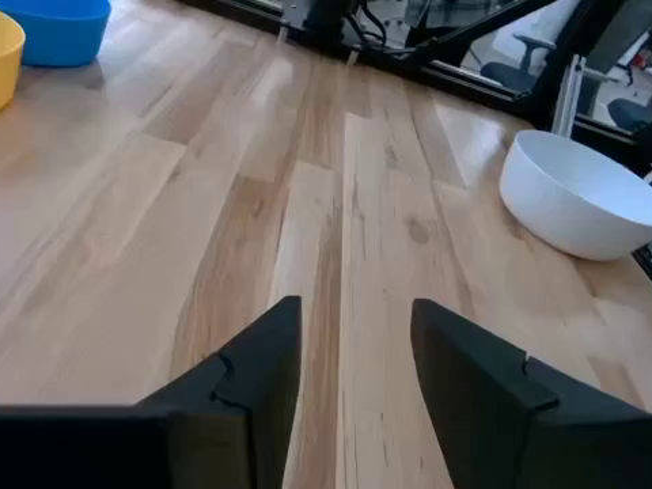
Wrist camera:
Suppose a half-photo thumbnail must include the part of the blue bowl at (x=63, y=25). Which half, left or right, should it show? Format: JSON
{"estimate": "left"}
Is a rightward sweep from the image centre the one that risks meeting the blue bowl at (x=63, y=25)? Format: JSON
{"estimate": "no"}
